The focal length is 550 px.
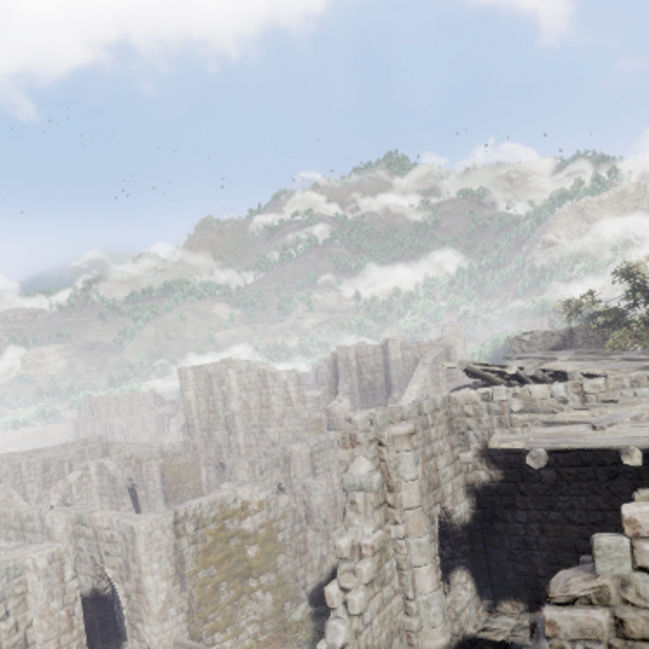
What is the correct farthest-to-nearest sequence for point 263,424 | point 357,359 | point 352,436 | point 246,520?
1. point 357,359
2. point 263,424
3. point 246,520
4. point 352,436

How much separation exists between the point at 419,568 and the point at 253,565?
400 inches

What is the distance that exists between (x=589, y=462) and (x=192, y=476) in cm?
3405

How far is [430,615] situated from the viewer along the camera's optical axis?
40.8 feet

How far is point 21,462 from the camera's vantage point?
36.2 m

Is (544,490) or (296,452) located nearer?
(544,490)

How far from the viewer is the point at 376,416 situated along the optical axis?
12968 millimetres

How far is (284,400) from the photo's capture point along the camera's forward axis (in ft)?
130

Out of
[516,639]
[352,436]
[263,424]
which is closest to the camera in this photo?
[352,436]

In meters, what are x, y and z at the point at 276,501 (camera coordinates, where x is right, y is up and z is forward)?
(-2.10, -7.66, 22.84)

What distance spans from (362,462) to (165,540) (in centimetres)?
906

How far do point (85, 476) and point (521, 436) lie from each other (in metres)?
32.5

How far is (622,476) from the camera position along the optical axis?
51.1 feet

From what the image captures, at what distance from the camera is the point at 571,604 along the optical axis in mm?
7033

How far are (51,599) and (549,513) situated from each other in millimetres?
14403

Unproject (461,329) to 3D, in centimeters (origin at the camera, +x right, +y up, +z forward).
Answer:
(1012, -76, 4252)

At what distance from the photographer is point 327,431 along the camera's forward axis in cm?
3622

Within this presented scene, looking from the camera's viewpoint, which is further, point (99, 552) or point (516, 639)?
point (99, 552)

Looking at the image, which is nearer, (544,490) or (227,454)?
(544,490)

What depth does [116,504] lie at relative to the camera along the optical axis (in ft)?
115

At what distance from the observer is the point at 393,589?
12.2m

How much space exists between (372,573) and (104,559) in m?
12.2

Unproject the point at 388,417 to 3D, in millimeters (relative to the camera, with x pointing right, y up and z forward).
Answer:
(1523, -2383, 13476)
